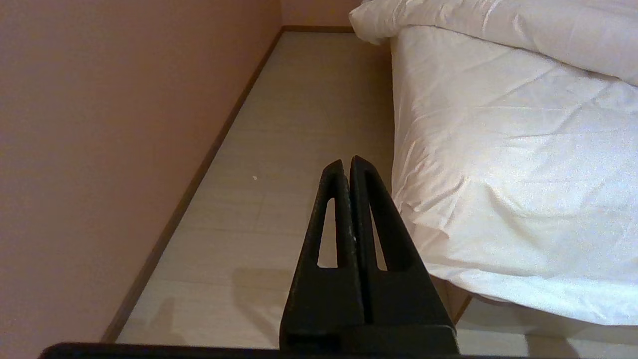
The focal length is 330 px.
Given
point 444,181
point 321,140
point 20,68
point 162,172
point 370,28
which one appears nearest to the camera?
point 444,181

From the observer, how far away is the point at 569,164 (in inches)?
18.73

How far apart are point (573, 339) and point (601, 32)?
2.350 ft

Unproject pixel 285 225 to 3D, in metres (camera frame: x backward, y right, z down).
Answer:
(-1.108, -0.116, 0.142)

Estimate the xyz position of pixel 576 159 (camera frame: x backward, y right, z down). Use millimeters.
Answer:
(-477, 383, -36)

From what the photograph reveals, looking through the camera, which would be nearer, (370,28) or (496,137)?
(496,137)

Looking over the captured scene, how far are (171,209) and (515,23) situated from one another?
1.085 metres

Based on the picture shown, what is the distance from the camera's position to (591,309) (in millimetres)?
553

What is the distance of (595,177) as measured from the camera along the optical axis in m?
0.464

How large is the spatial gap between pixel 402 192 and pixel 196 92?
0.916m

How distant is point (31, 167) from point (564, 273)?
3.199 ft

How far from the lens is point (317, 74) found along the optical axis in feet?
6.188

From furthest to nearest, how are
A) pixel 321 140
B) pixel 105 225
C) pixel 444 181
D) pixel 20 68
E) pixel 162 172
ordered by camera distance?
pixel 321 140 → pixel 162 172 → pixel 105 225 → pixel 20 68 → pixel 444 181

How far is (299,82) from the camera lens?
5.971 ft

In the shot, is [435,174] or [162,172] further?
[162,172]

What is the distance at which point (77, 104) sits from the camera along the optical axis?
681 millimetres

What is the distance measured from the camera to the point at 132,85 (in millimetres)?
851

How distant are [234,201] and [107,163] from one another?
47.4cm

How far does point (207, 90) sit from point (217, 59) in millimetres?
170

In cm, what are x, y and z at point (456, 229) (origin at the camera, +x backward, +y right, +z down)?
(-51.4, 21.8, 7.3)

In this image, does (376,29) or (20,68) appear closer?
(20,68)

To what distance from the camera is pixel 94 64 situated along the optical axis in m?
0.720

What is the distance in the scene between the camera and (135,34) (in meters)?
0.842
